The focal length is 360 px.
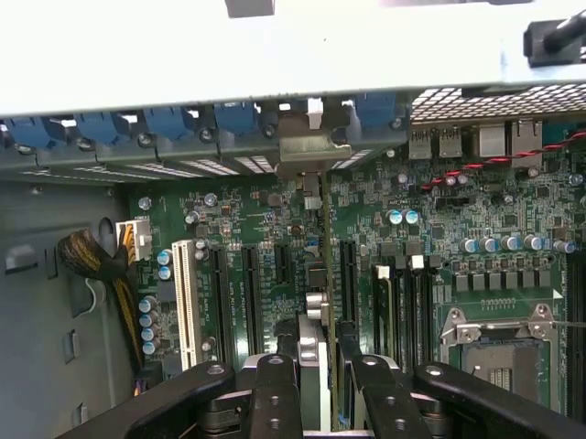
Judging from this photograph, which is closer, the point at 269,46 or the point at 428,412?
the point at 269,46

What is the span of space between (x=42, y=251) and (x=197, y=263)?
8.7 cm

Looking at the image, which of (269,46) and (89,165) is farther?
(89,165)

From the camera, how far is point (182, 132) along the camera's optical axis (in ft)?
0.354

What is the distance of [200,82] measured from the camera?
0.248ft

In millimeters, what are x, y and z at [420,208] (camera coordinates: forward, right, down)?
(226, 81, -9)

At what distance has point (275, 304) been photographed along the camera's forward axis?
0.756ft

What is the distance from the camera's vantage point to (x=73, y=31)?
0.074 m

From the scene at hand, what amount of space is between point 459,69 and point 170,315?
21.3 cm

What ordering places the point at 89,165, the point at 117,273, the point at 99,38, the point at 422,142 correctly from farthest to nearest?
the point at 422,142, the point at 117,273, the point at 89,165, the point at 99,38

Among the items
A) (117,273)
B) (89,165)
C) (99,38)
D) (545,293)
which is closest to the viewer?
(99,38)

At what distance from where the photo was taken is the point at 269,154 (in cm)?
12.8

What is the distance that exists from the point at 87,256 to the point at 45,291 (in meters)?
0.023

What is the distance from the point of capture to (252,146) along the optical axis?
0.385 ft

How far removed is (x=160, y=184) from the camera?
22.6 centimetres

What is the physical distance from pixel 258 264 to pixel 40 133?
0.143 metres

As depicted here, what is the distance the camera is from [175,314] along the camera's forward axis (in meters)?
0.231

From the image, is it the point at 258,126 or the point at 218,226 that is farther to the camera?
the point at 218,226

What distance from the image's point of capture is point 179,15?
0.241 feet

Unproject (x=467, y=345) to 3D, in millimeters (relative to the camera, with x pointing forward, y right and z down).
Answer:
(228, 112, 77)

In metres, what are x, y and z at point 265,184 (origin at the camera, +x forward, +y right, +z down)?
(0.225, -0.017, -0.025)

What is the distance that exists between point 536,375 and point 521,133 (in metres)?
0.155

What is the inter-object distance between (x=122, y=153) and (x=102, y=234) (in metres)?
0.108
